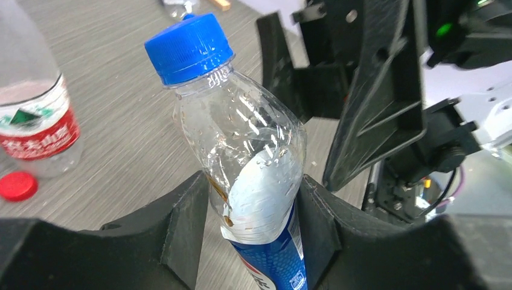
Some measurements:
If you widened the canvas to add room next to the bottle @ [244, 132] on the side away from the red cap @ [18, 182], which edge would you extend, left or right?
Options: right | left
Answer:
right
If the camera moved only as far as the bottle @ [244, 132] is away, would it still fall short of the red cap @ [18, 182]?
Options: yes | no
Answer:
yes
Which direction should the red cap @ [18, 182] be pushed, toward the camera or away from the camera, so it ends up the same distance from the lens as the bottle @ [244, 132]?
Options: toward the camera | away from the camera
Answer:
toward the camera
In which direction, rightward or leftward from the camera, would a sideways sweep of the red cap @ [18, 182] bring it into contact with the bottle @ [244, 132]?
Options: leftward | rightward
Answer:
rightward
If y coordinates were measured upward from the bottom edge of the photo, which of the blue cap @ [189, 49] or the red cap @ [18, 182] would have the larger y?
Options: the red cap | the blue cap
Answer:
the blue cap
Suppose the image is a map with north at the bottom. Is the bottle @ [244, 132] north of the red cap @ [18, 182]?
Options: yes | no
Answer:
no
